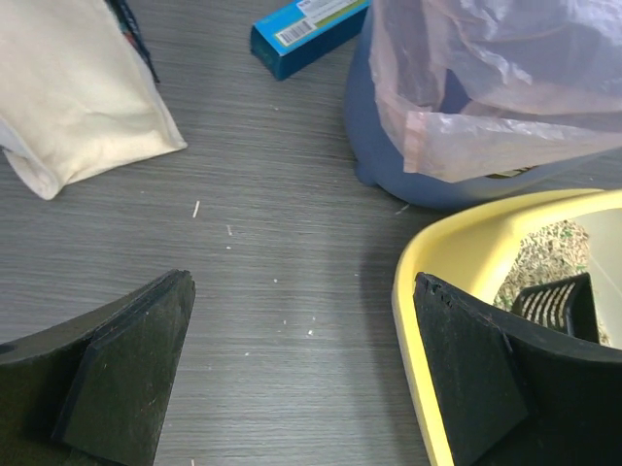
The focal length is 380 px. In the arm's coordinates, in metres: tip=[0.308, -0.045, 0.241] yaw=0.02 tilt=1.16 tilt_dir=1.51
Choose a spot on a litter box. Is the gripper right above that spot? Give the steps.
Litter box: pixel (379, 159)
Going straight down, the gripper lands at: (265, 318)
Gap right in the image: about 0.097 m
Gap up in the image: about 0.140 m
Image right, in the arm's axes = (cos(yaw), sin(yaw)) = (cos(0.02), sin(0.02)) = (1.000, 0.020)
Image up, in the arm's axes = (-sin(yaw), cos(yaw)) = (-0.020, 1.000)
Move = gap right * image right + gap up * image up = 0.097 * (1.000, 0.020) + 0.140 * (-0.020, 1.000) = (0.094, 0.142) m
Goal = tip + move = (0.308, -0.045) + (0.094, 0.142) = (0.402, 0.097) m
Length of the move = sqrt(0.094^2 + 0.142^2) = 0.170 m
Lined up (within 0.02 m)? 0.170 >= 0.02, so no
